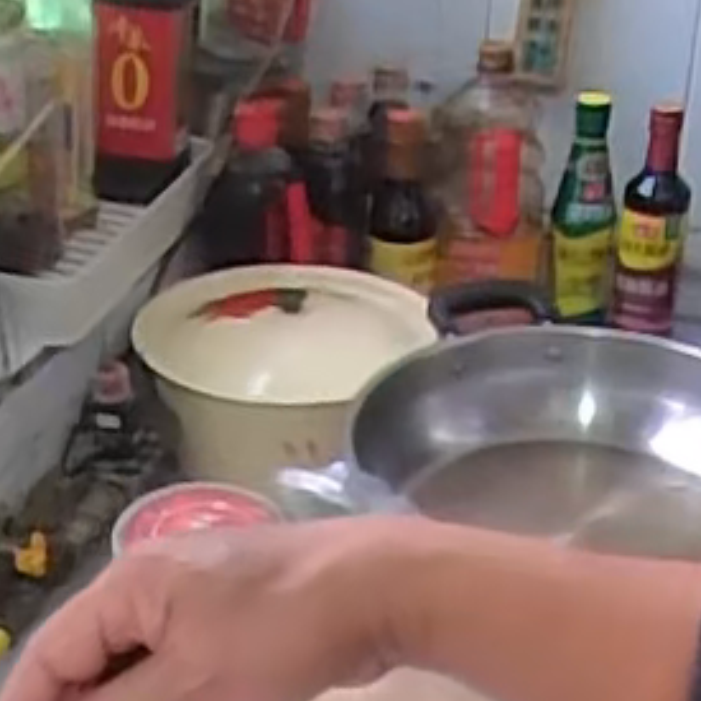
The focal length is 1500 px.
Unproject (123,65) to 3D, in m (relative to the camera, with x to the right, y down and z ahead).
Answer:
(-0.192, -0.241, 1.260)

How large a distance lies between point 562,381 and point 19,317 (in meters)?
0.410

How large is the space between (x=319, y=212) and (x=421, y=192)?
4.22 inches

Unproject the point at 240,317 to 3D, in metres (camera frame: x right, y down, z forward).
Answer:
(-0.088, -0.026, 1.194)

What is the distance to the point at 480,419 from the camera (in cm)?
113.8

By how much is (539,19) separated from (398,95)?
14.8 cm

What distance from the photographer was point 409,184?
136.8 cm

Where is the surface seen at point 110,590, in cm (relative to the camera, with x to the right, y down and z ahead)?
(-7.7, 7.7, 47.8)

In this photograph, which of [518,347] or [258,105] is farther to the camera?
[258,105]

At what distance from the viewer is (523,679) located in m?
0.461

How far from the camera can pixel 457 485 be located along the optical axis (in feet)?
3.646

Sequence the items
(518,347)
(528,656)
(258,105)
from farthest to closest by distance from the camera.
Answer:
(258,105), (518,347), (528,656)

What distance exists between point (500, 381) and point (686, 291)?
37.2 cm

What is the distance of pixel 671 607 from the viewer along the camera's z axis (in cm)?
46.0

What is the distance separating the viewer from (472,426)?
112.7cm

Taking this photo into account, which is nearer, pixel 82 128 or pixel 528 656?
pixel 528 656

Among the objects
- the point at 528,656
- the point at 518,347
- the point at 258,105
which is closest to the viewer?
the point at 528,656

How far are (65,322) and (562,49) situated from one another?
0.573 meters

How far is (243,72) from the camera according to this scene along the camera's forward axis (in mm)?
1351

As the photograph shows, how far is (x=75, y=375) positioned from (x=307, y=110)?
1.138ft

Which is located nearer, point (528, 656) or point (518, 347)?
point (528, 656)

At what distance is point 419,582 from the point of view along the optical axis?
1.530 feet

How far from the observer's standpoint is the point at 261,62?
136.3 cm
